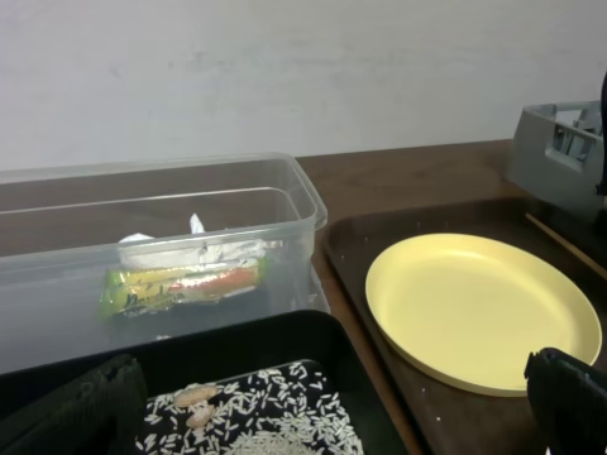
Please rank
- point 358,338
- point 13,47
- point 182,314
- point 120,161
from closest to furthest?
1. point 182,314
2. point 358,338
3. point 13,47
4. point 120,161

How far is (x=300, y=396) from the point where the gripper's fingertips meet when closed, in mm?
195

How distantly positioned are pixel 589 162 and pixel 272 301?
0.410 meters

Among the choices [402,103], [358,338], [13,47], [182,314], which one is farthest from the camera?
[402,103]

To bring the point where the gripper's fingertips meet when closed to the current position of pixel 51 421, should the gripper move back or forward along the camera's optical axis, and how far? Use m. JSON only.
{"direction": "back", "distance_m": 0.020}

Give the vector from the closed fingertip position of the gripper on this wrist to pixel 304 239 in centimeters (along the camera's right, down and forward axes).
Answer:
(-0.5, -2.6, 18.2)

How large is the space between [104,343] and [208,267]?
8.6cm

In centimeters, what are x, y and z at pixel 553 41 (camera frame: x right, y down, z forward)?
(41.0, -30.7, 64.1)

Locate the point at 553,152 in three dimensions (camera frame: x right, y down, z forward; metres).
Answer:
(0.320, -0.096, 0.501)

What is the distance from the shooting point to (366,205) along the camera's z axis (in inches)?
19.76

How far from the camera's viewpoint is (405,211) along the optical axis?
1.525ft

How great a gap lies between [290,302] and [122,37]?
39.1 cm

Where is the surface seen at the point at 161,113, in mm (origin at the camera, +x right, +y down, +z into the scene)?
(-183, -148, 544)

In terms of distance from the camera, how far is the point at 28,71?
487 millimetres

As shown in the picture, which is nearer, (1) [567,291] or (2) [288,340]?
(2) [288,340]

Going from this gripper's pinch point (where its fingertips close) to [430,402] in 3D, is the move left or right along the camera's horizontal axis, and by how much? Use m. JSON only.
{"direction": "right", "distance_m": 0.079}

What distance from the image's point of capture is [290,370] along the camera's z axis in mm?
290

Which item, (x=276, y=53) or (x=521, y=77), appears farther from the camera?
(x=521, y=77)

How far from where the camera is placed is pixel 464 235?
40.3 cm

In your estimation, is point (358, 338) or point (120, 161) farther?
point (120, 161)

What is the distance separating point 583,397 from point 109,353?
0.254 meters

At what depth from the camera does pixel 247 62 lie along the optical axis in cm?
54.1

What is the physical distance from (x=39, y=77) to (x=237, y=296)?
396mm

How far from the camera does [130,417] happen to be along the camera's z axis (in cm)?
9.6

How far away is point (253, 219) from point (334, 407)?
18.8 cm

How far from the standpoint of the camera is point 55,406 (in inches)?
2.98

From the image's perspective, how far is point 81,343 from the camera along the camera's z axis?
0.274m
